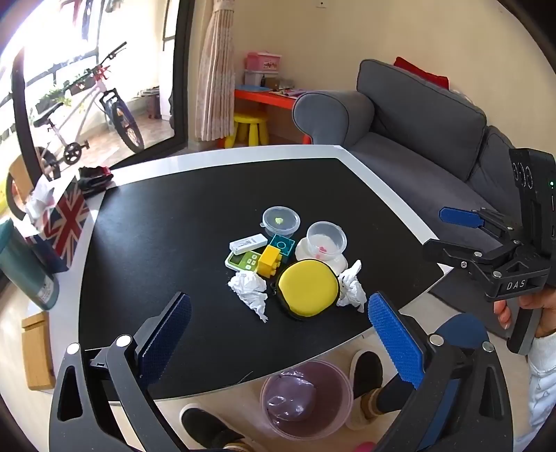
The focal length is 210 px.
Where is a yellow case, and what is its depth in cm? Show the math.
Pixel: (308, 286)
Opposite edges: (282, 304), (332, 270)
Size in pixels = sqrt((332 - 282)**2 + (304 - 270)**2) = 60 px
Actual size ~ 7.4 cm
Distance from the camera = focal length * actual size / size in pixels = 210 * 7.4 / 60 = 25.9 cm
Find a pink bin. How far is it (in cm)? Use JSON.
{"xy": [263, 62], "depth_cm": 114.9}
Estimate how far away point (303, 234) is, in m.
0.36
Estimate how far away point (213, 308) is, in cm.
24.8
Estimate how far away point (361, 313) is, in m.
0.27
